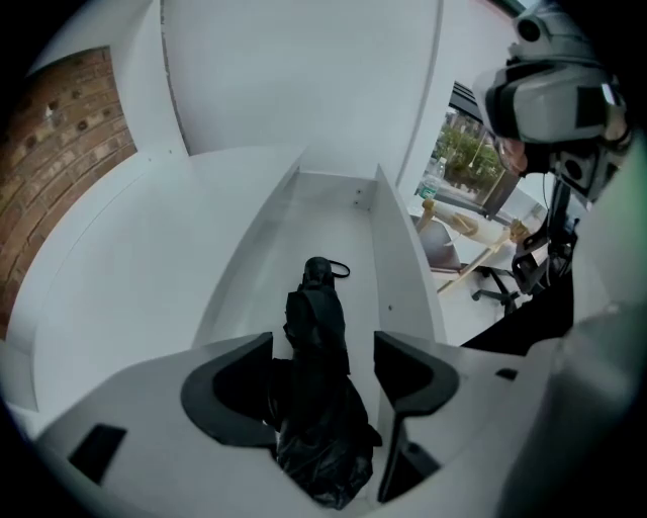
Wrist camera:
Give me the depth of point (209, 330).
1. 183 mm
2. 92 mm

2.

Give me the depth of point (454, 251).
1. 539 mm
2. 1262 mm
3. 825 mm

1.

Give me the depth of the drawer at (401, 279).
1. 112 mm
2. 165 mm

2.

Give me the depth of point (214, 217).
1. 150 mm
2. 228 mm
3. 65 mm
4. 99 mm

1.

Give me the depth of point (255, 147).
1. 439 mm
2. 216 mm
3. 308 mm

3.

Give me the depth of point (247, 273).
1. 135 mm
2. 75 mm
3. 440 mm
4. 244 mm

4.

